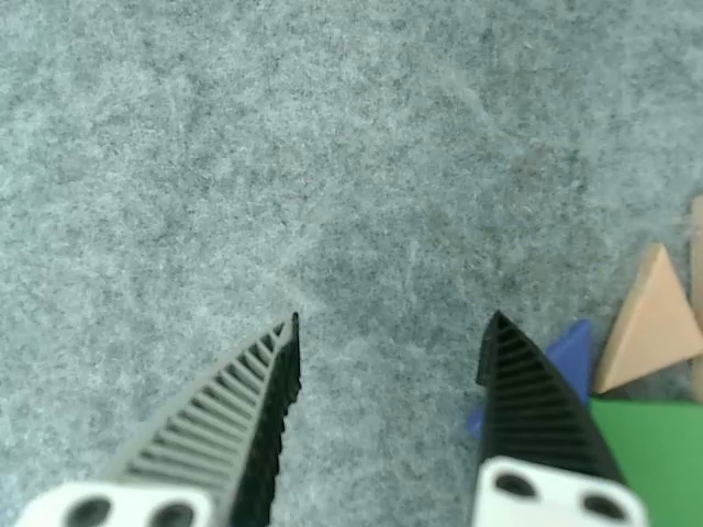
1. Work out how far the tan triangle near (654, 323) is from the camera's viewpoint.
I'd estimate 14.8 cm.
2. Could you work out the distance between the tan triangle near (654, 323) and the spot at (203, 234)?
It's about 13.9 cm.
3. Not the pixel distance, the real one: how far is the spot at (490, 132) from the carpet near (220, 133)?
Somewhere around 8.7 cm.
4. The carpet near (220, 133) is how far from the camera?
Close to 15.9 cm.
